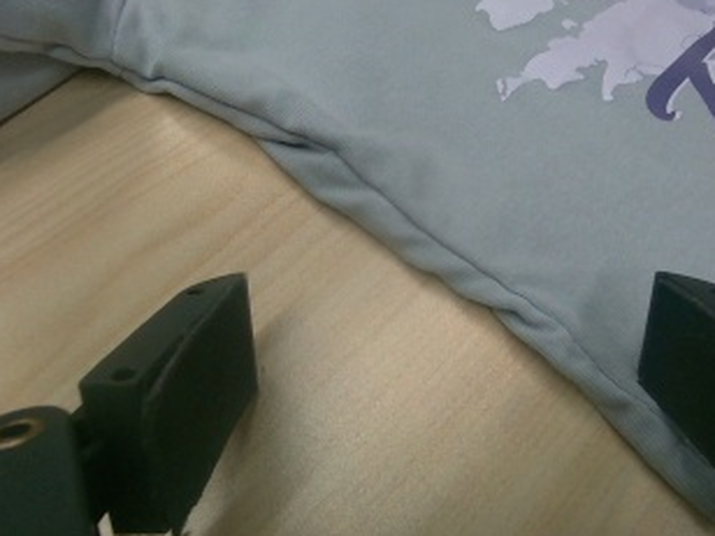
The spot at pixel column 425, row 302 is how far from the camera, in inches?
4.4 in
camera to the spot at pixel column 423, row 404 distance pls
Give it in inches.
3.9 in
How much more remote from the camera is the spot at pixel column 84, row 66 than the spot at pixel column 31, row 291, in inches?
1.0 in
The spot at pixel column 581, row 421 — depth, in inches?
3.8 in
